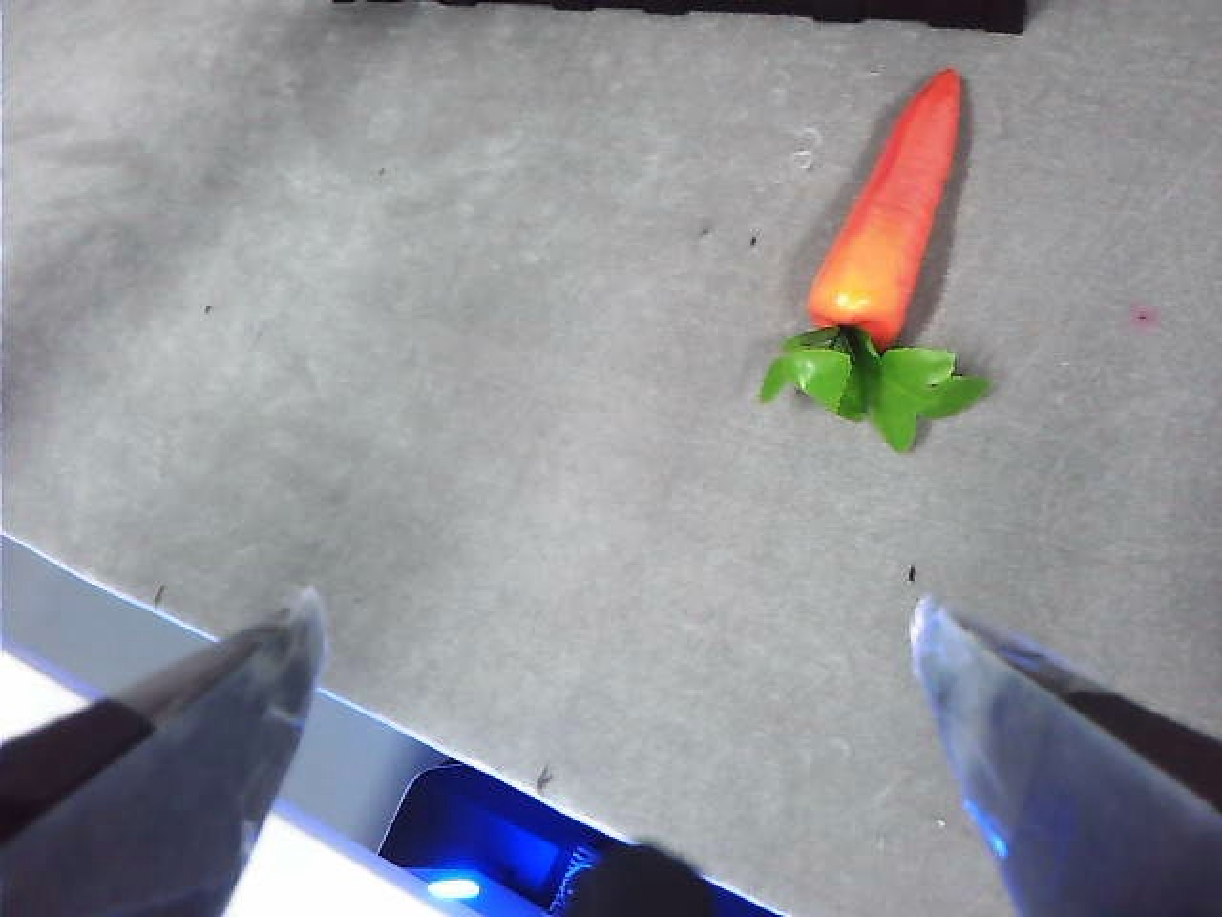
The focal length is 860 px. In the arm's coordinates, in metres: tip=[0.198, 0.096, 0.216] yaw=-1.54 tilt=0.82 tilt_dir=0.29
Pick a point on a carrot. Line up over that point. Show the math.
Carrot: pixel (888, 230)
Going straight down, the gripper lands at: (764, 749)
Error right in the image ≈ 0.063 m
Error up in the image ≈ 0.189 m
Image right, in the arm's axes = (cos(yaw), sin(yaw)) = (cos(-1.54), sin(-1.54)) = (0.031, -1.000)
Image up, in the arm's axes = (-sin(yaw), cos(yaw)) = (1.000, 0.031)
Move = error right × image right + error up × image up = 0.063 × (0.031, -1.000) + 0.189 × (1.000, 0.031) = (0.191, -0.057) m
Goal = tip + move = (0.198, 0.096) + (0.191, -0.057) = (0.389, 0.039) m
Distance to move = √(0.191² + (-0.057)²) = 0.199 m
Already lined up (within 0.02 m)? 0.199 ≥ 0.02, so no
